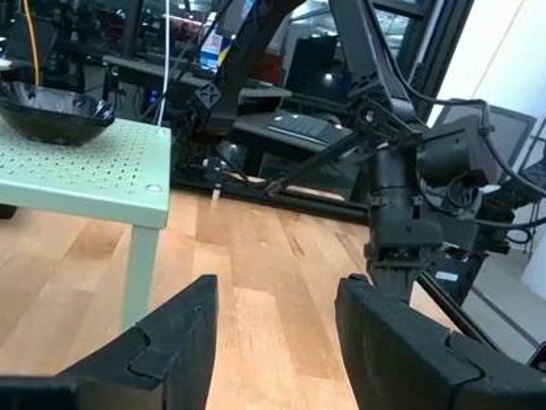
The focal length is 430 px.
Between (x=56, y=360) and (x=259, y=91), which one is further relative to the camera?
(x=259, y=91)

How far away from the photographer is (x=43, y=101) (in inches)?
12.22

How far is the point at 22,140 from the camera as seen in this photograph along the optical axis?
0.279m

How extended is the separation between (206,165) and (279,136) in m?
0.398

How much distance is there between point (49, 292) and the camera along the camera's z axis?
36.2 cm

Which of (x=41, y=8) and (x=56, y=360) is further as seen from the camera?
(x=41, y=8)

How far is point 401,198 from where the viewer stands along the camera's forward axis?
47.7 cm

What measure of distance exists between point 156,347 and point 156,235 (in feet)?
0.619

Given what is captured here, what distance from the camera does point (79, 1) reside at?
236.5 cm

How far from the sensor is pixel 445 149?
46.0 centimetres

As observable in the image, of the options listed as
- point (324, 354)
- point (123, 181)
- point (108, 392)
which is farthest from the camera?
point (324, 354)

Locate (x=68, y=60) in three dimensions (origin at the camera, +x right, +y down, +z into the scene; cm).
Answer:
(-124.6, -88.0, 248.2)

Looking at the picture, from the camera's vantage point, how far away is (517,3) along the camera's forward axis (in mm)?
2609

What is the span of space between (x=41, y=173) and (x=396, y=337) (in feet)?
0.737

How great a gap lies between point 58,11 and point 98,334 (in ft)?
8.594

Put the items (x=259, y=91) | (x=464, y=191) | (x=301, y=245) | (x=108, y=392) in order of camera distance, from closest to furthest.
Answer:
(x=108, y=392) → (x=464, y=191) → (x=301, y=245) → (x=259, y=91)

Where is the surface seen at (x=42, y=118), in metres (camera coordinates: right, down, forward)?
(-0.154, -0.058, 0.270)

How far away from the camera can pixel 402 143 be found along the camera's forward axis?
1.612 feet

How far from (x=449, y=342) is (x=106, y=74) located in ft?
4.442

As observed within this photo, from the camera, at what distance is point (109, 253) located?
0.456m

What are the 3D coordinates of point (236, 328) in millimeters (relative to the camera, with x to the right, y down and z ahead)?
(-35, 115, 392)

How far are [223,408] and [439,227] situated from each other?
0.268 metres

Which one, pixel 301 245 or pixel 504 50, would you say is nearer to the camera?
pixel 301 245
